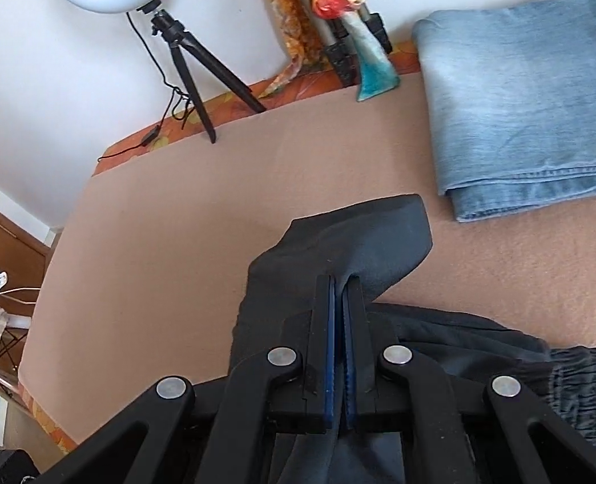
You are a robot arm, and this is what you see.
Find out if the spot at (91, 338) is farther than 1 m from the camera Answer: No
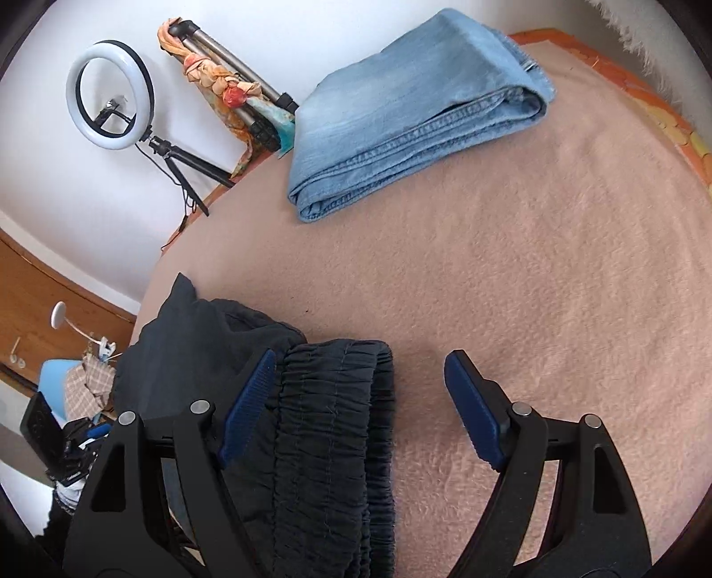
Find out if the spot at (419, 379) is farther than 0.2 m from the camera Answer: No
